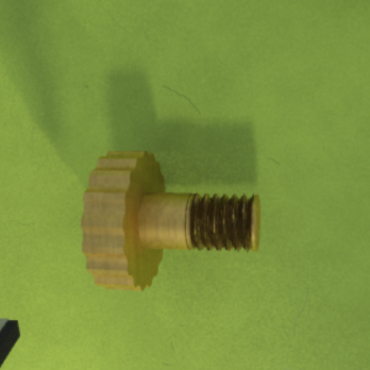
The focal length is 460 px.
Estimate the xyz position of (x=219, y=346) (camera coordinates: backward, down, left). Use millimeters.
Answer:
(-154, 54, -12)

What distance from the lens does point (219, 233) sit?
4.70 inches

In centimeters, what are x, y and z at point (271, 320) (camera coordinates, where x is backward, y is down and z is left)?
(-14.7, 4.3, -2.8)

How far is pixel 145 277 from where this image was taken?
0.421 ft

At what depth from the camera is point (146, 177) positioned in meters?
0.13

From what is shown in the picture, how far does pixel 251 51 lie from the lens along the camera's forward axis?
13.3cm

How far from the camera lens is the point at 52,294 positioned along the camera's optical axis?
16.5cm

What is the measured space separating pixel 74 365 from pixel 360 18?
0.482 ft

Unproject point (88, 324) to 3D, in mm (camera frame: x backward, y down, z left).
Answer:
(-164, 48, 33)

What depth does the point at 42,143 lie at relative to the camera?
15.5 cm

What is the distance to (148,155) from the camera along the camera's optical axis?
12.9 cm

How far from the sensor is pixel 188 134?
142 millimetres

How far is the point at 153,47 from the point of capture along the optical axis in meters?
0.14
